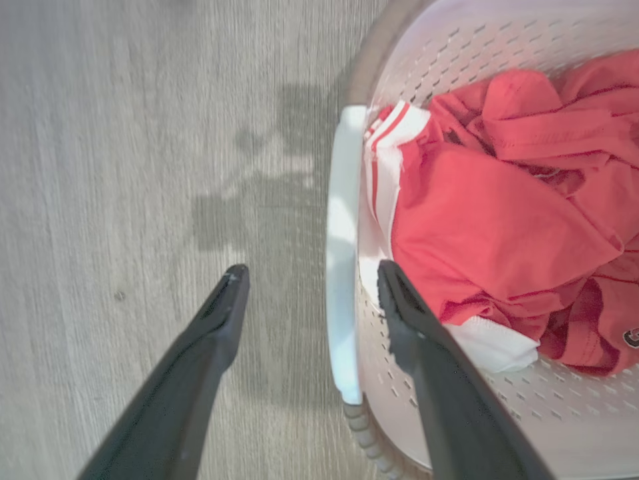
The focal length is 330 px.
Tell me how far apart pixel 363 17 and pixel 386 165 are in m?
0.14

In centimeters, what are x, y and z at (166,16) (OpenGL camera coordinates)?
(-12.4, 18.1, -25.4)

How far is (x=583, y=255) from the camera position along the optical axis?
7.99 inches

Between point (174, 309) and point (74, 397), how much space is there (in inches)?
5.82

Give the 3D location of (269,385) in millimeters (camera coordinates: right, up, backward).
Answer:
(-48, -140, -316)

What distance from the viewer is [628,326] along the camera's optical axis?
0.715ft

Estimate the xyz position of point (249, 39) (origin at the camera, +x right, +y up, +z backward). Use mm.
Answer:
(-57, 162, -256)

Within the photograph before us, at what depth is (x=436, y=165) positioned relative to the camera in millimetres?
208

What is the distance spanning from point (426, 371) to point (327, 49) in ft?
0.86

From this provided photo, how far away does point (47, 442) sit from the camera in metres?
0.34

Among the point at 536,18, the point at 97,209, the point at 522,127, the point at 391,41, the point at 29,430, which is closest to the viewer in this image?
the point at 391,41

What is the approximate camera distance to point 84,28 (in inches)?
10.16

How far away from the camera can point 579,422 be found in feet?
0.61

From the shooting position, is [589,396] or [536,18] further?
[589,396]

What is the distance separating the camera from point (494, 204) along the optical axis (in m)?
0.21

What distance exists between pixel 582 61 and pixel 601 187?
0.260 feet

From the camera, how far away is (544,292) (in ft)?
0.75

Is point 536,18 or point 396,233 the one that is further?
point 396,233

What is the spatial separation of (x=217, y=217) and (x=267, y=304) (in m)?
0.09

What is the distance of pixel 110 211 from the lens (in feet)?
0.94

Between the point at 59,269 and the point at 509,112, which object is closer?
the point at 509,112

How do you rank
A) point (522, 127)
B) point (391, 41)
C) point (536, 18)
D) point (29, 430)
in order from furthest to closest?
point (29, 430) > point (522, 127) > point (536, 18) > point (391, 41)

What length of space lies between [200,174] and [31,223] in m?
0.16
